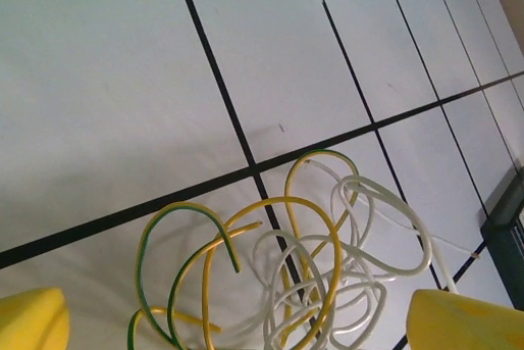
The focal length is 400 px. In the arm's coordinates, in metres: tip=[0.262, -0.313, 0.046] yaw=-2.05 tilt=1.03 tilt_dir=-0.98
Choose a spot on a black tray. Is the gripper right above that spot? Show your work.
Black tray: pixel (519, 243)
Going straight down, the gripper lands at: (164, 313)
Gap right in the picture: about 0.250 m
Gap up in the picture: about 0.046 m
Picture right, in the arm's axes = (cos(yaw), sin(yaw)) = (cos(-2.05), sin(-2.05)) = (-0.461, -0.887)
Picture up, in the arm's axes = (-sin(yaw), cos(yaw)) = (0.887, -0.461)
Move = gap right * picture right + gap up * picture up = 0.250 * (-0.461, -0.887) + 0.046 * (0.887, -0.461) = (-0.074, -0.243) m
Target = tip + move = (0.262, -0.313) + (-0.074, -0.243) = (0.188, -0.556) m
Distance to move = sqrt((-0.074)^2 + (-0.243)^2) = 0.254 m
Lined up (within 0.02 m)? 0.254 >= 0.02, so no
